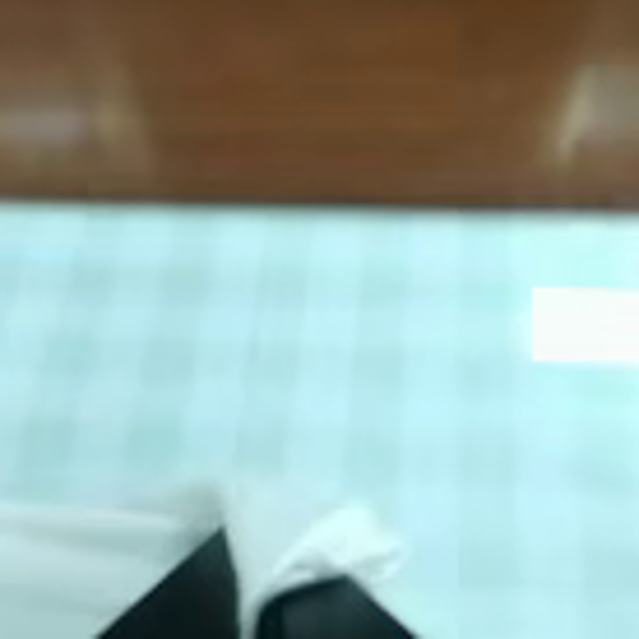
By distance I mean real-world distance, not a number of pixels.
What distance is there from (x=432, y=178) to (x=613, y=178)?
0.146 meters

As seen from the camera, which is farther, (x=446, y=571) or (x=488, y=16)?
(x=488, y=16)

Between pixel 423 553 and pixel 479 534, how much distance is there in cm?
4.0

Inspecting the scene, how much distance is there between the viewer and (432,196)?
0.890 metres

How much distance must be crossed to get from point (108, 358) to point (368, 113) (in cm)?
32.9

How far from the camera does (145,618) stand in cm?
14.6

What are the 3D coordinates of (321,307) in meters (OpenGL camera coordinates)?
(0.002, 0.009, -0.827)

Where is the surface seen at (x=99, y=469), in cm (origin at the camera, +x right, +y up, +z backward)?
(-15.7, -10.8, -74.8)

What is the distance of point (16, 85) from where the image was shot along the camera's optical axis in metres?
0.988

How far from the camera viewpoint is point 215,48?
3.310 feet

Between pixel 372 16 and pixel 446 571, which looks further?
pixel 372 16

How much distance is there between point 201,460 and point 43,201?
294 millimetres

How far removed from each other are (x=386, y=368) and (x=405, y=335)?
3.3 centimetres

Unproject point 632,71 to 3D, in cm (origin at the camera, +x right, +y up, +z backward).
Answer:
(27.5, 21.9, -96.8)

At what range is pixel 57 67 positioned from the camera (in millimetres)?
1001

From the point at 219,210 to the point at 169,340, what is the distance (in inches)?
5.31

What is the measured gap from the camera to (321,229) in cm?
87.3

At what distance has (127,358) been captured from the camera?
0.805 metres

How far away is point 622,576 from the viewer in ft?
2.260

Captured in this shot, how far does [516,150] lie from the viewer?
3.011 ft
